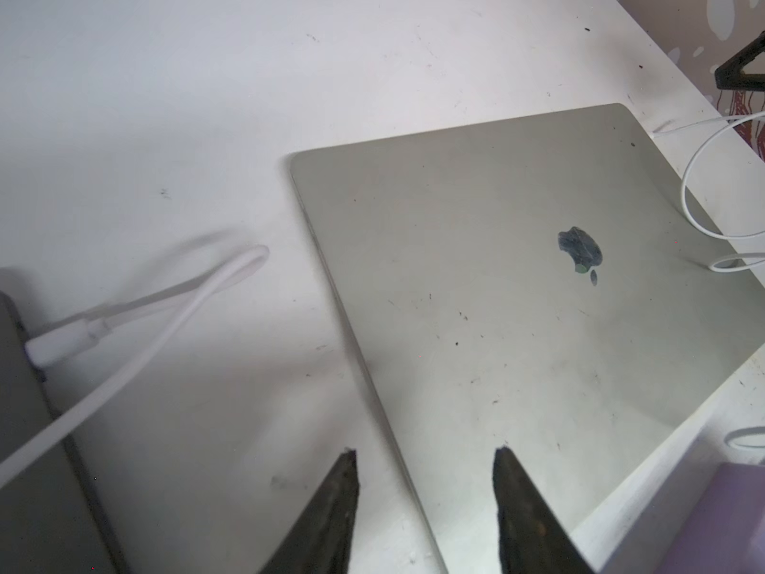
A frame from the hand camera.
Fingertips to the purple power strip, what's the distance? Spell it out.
Seven inches.
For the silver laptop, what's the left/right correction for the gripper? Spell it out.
Right: three inches.
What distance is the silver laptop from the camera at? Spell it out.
Seven inches.
